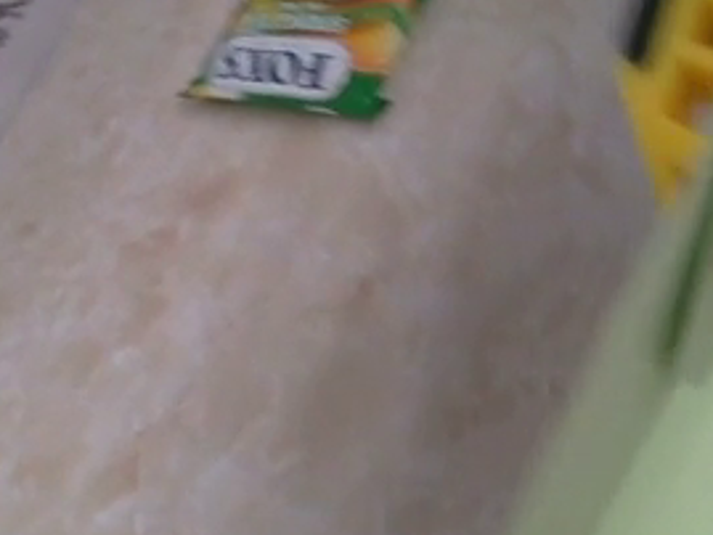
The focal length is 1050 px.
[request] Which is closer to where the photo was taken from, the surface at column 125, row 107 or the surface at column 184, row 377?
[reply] the surface at column 184, row 377
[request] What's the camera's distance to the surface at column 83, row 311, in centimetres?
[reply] 57 cm
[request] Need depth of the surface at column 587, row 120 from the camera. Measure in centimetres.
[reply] 48 cm
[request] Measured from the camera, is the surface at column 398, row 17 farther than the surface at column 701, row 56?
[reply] yes
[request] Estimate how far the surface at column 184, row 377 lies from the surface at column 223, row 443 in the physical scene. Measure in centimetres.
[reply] 5 cm
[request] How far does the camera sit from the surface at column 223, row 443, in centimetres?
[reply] 48 cm
